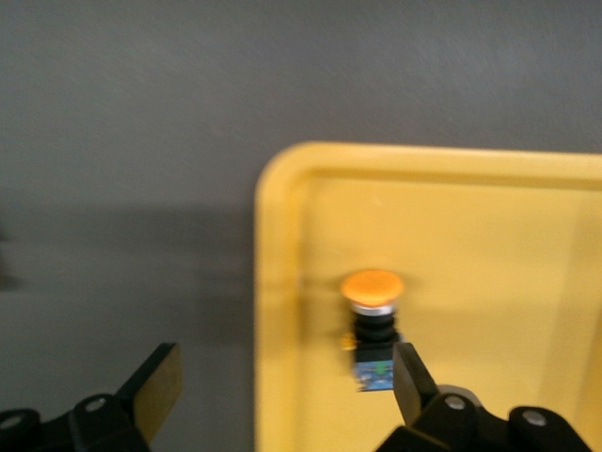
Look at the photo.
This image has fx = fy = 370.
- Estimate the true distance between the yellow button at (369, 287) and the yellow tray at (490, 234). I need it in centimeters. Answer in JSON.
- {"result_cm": 9.3}
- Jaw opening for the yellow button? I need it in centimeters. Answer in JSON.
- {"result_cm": 3.9}
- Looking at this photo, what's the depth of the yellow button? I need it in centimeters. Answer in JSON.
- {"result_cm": 23.3}
